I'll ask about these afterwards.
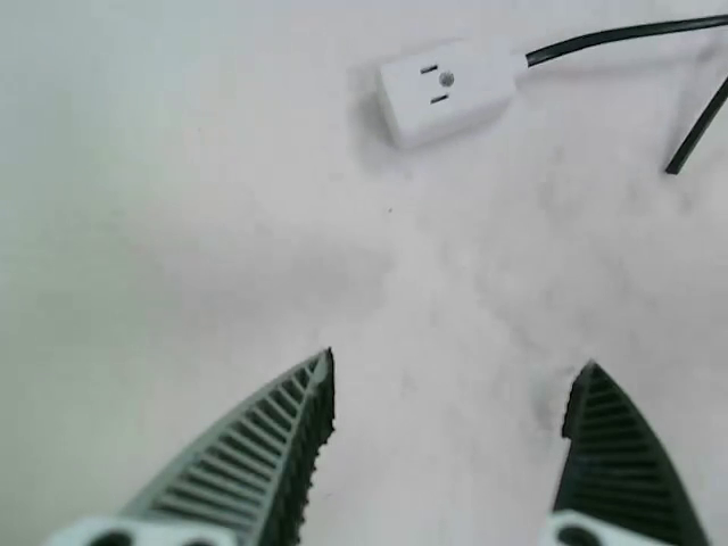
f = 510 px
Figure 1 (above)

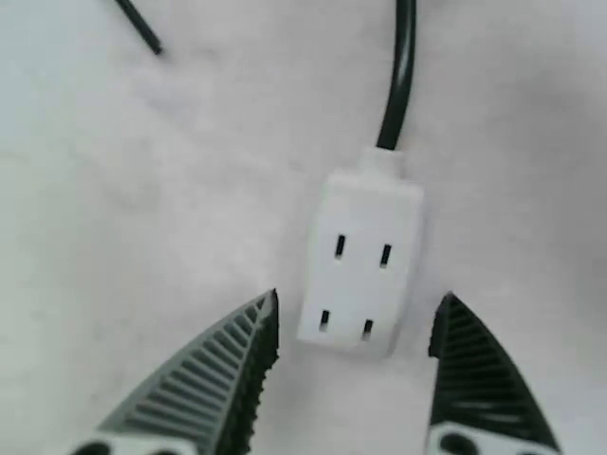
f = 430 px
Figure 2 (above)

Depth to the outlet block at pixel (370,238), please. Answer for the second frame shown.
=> 11.4cm.
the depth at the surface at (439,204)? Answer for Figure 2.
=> 12.8cm.
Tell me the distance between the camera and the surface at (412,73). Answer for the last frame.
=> 11.7cm.
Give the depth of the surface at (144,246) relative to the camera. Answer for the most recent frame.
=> 14.4cm.
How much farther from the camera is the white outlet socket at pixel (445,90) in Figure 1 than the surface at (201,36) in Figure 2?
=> 7.1cm.
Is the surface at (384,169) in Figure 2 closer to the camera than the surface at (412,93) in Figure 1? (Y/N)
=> Y.
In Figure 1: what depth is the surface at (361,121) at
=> 21.4cm.
